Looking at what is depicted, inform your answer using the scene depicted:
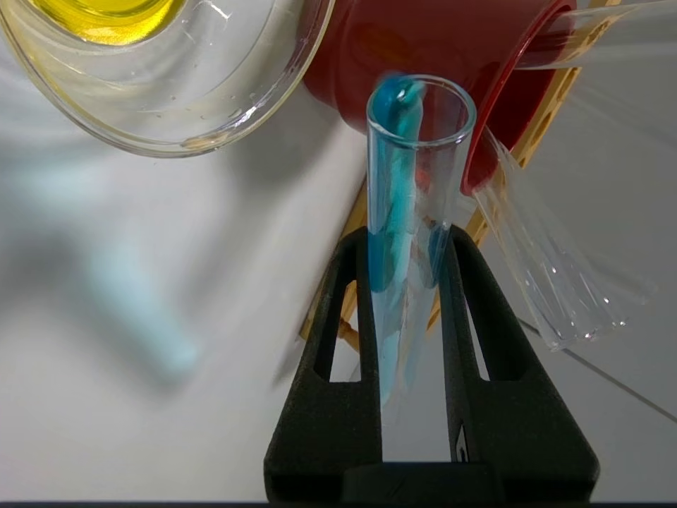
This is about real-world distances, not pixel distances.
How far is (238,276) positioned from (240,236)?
0.092 ft

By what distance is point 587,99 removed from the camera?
42.7 cm

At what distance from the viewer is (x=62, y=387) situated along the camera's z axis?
19.0 centimetres

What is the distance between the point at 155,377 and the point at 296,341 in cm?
16.0

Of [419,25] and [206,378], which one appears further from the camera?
[206,378]

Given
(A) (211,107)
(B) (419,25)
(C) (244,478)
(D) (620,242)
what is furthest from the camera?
(C) (244,478)

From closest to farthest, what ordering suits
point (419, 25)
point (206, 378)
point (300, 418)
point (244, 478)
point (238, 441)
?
point (300, 418)
point (419, 25)
point (206, 378)
point (238, 441)
point (244, 478)

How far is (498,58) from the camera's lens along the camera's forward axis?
0.475 feet

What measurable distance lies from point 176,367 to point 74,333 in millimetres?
80

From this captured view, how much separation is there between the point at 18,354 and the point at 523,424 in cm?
16.7

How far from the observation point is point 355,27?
16.9cm

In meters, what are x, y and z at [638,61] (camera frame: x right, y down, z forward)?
(0.272, -0.175, 0.400)

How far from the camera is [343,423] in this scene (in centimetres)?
8.5

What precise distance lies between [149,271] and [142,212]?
1.23 inches

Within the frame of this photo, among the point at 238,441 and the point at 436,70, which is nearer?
the point at 436,70

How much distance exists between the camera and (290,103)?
0.697ft

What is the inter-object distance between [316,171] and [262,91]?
0.400ft

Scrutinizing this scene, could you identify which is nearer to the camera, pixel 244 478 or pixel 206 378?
pixel 206 378

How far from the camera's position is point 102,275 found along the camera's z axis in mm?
176

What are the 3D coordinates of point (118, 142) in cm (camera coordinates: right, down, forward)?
(-4.9, -2.5, 10.6)

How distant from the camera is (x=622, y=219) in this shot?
0.43 meters

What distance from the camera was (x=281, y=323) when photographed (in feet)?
1.12

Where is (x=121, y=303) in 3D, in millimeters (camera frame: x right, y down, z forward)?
(-88, 20, 192)
